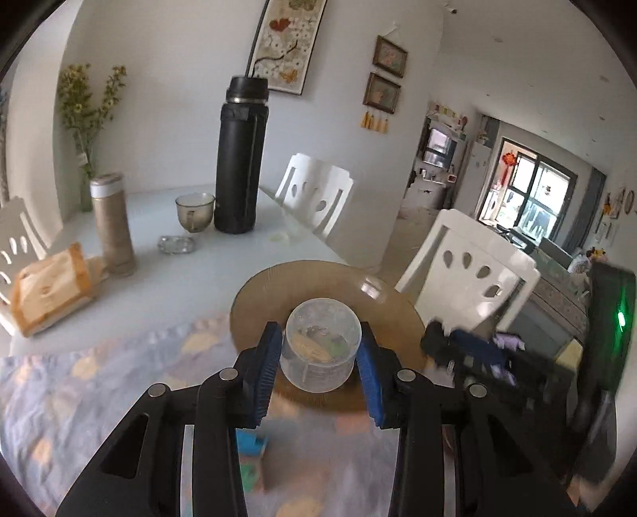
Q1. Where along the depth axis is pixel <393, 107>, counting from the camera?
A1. The camera is 116.5 centimetres from pixel <393, 107>.

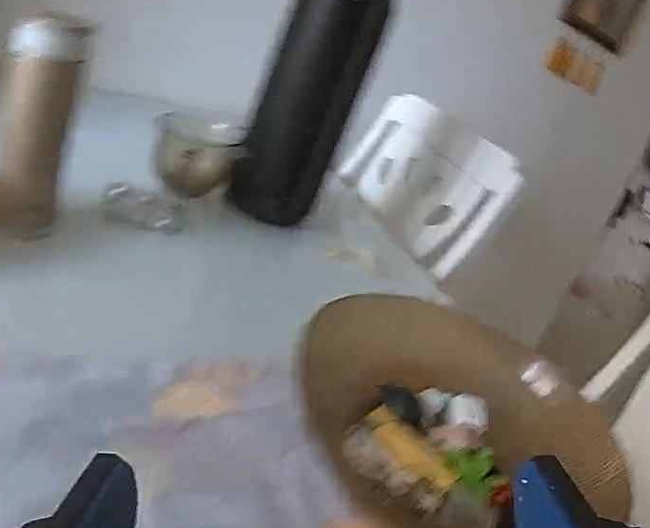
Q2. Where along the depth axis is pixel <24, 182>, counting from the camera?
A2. The camera is 46.3 centimetres from pixel <24, 182>.

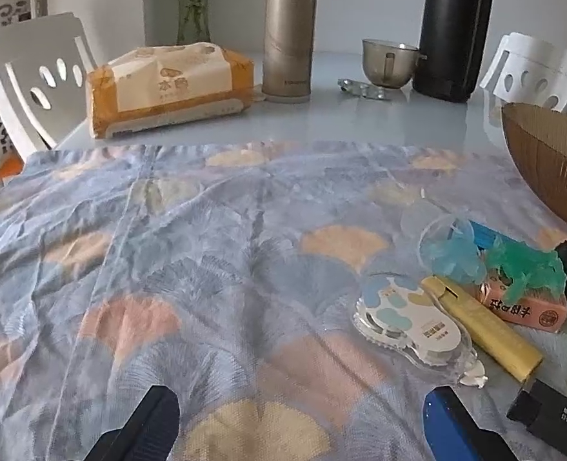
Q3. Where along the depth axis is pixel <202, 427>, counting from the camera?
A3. The camera is 14.0 centimetres from pixel <202, 427>.

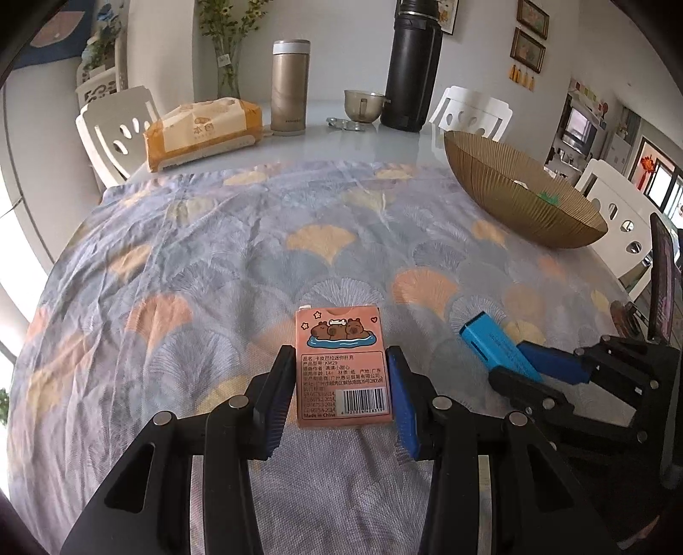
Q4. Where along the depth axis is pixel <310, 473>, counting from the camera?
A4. The camera is 9.8 centimetres from pixel <310, 473>.

